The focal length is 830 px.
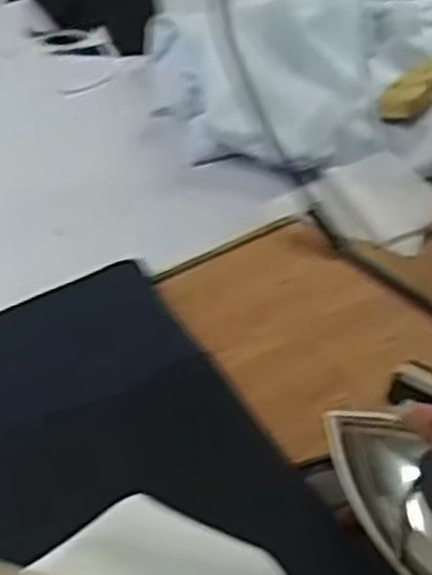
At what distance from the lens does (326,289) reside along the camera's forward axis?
0.769 meters

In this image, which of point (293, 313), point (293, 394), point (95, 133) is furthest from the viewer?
point (95, 133)

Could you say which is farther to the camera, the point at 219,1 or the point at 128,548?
the point at 219,1

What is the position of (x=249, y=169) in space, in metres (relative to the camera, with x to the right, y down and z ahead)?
(0.033, -0.118, 0.856)

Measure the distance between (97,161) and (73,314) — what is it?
0.593ft

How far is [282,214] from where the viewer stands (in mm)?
816

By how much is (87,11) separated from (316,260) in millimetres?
479

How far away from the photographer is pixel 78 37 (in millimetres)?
960

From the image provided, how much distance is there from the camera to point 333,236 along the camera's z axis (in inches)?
31.42

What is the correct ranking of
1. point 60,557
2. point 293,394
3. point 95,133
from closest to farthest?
point 60,557, point 293,394, point 95,133

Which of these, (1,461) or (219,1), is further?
(219,1)

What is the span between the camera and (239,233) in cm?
80.1

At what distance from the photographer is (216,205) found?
32.19 inches

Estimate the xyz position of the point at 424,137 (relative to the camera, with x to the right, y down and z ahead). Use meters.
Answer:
(0.205, -0.146, 0.853)

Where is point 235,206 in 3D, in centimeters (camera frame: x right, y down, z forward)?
(1.8, -7.7, 82.2)

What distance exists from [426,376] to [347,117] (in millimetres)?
419

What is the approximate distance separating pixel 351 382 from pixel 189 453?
0.148 meters

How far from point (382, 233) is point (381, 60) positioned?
19.2 cm

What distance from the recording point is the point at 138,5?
3.435 feet

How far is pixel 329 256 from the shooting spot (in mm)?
795

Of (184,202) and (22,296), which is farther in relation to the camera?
(184,202)

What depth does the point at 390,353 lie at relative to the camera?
0.706 metres

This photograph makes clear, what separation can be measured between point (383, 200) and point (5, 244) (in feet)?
1.212
